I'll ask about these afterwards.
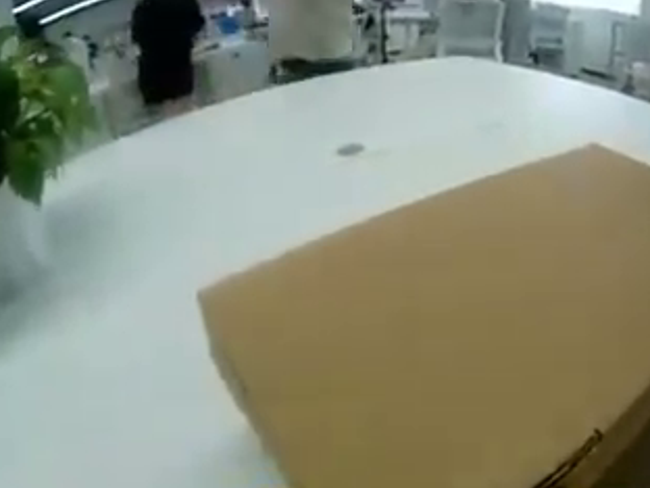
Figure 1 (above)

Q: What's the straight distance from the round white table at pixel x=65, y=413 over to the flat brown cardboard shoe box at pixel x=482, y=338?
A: ~0.297 m
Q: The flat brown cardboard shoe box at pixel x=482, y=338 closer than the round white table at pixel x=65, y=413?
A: yes
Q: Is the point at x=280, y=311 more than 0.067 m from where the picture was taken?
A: yes
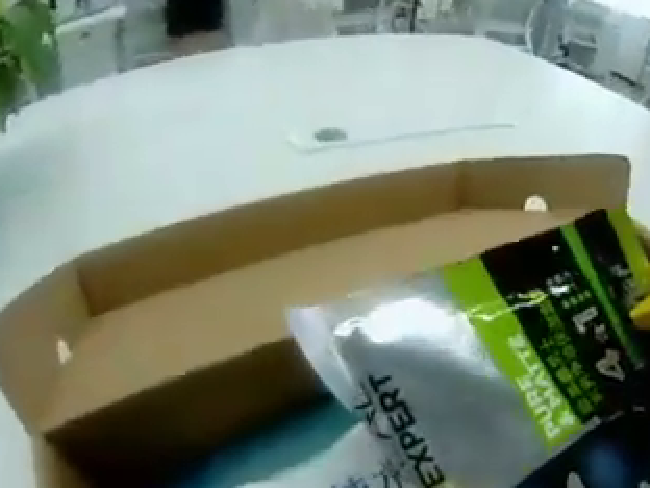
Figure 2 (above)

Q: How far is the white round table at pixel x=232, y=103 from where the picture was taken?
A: ~0.605 m
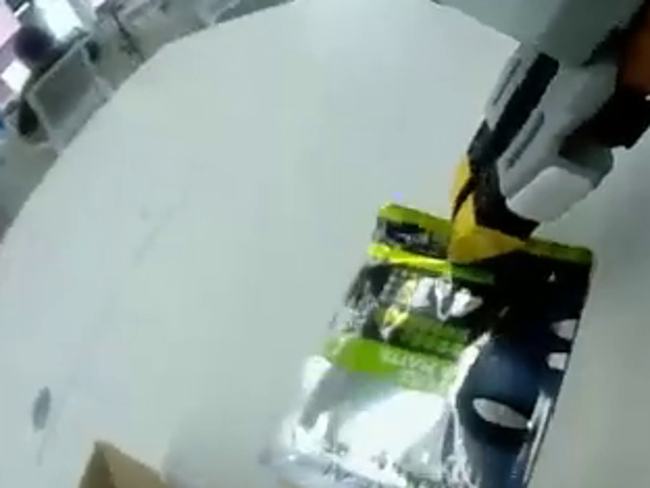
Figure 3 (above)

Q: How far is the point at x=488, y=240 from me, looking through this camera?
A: ~0.185 m
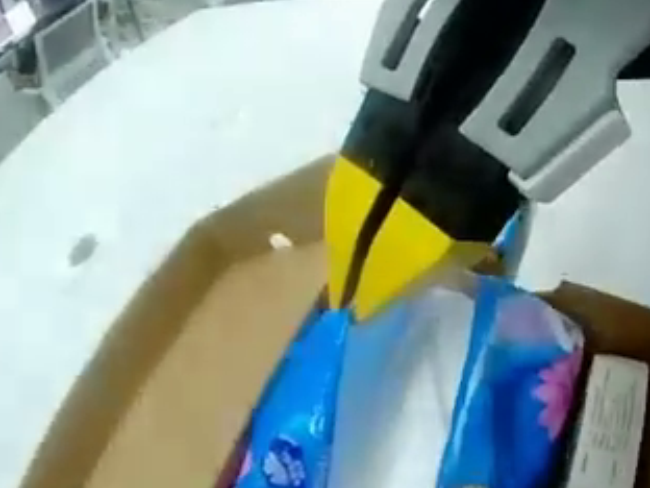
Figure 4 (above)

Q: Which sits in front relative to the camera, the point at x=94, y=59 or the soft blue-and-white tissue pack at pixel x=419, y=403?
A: the soft blue-and-white tissue pack at pixel x=419, y=403
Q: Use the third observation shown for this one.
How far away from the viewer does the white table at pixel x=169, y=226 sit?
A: ~0.381 m
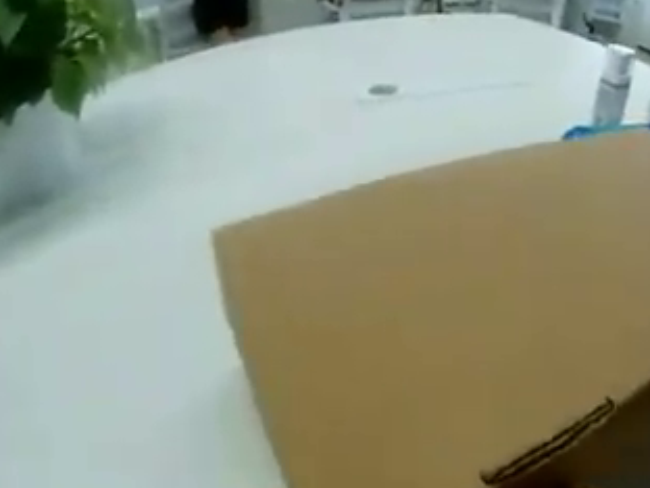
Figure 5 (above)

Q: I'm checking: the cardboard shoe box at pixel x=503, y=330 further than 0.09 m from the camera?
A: yes
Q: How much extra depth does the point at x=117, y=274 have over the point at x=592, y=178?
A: ~0.155 m
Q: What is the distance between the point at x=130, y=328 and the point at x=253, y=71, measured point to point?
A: ~0.577 m
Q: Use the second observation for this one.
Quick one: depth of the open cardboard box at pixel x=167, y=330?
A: ~0.187 m
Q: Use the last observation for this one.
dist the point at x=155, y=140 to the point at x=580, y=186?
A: ~0.524 m
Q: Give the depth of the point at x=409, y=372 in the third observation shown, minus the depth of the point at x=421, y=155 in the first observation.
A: -0.339 m
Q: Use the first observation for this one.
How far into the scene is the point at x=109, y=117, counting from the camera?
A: ~2.721 m
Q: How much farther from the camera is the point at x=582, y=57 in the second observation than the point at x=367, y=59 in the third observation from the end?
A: 3.467 m
